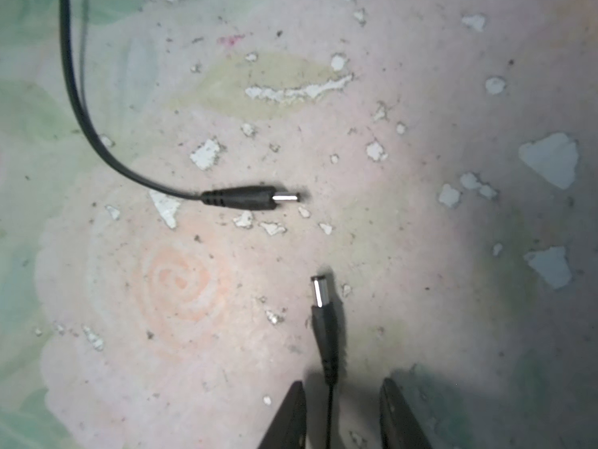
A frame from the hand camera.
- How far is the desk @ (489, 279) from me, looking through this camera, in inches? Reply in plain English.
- Looking through the camera, the desk @ (489, 279) is about 3.4 inches away.
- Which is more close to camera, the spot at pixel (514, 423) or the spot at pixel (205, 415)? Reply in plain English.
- In the comparison between the spot at pixel (514, 423) and the spot at pixel (205, 415), the closer to the camera is the spot at pixel (514, 423).
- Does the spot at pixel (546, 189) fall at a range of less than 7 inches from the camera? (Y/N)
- Y
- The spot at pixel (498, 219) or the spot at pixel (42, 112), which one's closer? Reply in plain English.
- Of the two, the spot at pixel (42, 112) and the spot at pixel (498, 219), the one nearest the camera is the spot at pixel (498, 219).
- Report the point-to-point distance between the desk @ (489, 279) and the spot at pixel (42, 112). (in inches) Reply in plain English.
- The straight-line distance between the desk @ (489, 279) and the spot at pixel (42, 112) is 7.2 inches.
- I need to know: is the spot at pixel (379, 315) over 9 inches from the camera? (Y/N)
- N
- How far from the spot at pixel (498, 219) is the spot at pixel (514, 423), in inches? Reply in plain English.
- From the spot at pixel (514, 423) to the spot at pixel (498, 219) it is 2.6 inches.
